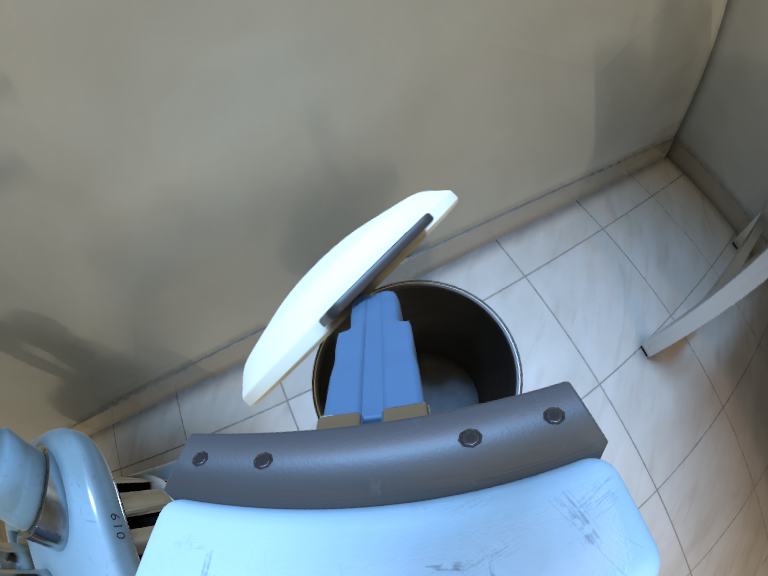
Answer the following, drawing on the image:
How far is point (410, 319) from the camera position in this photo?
0.51 m

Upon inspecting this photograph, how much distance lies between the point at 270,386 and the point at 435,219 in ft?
0.45

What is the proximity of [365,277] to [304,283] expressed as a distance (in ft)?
0.23

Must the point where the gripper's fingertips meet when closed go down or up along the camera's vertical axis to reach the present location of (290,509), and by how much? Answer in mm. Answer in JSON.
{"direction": "down", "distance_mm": 27}

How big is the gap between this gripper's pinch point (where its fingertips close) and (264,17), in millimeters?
322

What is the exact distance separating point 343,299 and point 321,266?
0.218ft

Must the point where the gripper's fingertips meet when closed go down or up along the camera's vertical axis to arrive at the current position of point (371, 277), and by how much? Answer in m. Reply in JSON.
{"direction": "up", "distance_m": 0.019}

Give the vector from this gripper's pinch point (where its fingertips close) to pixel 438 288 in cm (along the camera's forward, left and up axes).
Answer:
(25.1, -7.1, 1.4)

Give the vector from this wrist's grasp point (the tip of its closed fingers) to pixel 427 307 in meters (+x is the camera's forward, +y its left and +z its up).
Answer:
(0.314, -0.065, -0.014)

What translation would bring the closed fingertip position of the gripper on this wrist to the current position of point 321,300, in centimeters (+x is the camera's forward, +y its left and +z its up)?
(0.8, 3.0, 0.8)

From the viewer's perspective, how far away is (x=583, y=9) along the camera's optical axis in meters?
0.32

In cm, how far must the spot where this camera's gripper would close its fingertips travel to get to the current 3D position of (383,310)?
2.4

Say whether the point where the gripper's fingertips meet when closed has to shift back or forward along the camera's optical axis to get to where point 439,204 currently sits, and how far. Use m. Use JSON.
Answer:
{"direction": "forward", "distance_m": 0.040}

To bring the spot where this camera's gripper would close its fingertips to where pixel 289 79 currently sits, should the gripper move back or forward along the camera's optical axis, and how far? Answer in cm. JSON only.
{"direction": "forward", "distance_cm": 14.9}

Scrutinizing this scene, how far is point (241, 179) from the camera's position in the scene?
38.2 centimetres

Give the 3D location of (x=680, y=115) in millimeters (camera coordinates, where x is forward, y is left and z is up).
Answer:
(709, -1113, 647)

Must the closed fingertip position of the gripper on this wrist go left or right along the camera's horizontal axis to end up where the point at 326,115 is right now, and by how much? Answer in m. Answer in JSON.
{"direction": "left", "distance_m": 0.071}

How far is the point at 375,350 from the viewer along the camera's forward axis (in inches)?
4.19

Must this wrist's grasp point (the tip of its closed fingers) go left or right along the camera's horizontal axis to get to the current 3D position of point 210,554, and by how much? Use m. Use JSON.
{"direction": "left", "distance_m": 0.029}

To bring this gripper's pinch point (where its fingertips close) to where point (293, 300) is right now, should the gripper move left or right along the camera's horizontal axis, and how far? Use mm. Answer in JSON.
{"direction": "left", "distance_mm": 50}
